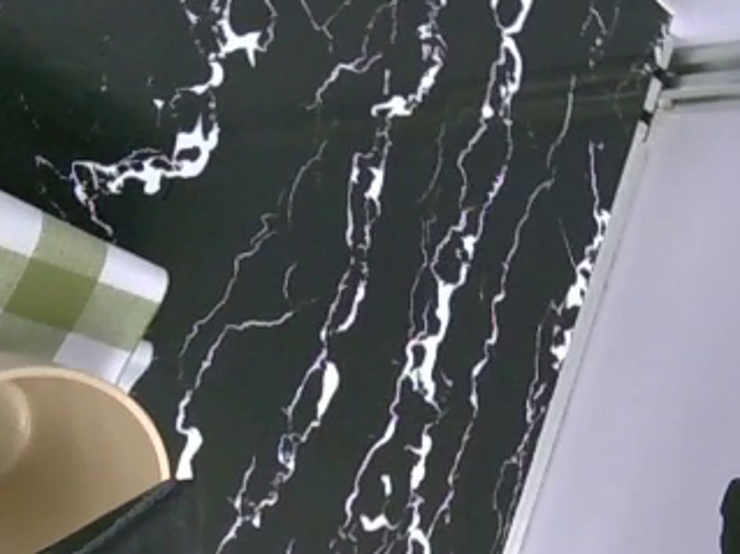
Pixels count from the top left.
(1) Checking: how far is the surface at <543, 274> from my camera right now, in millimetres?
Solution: Approx. 515 millimetres
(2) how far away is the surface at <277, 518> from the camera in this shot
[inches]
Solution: Approx. 17.0 inches
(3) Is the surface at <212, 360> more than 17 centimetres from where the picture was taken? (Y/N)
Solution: Y
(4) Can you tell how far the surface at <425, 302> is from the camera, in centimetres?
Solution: Approx. 47.1 centimetres
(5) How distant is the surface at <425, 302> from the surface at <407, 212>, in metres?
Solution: Approx. 0.047 metres
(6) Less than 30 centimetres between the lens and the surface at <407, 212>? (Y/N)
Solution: N
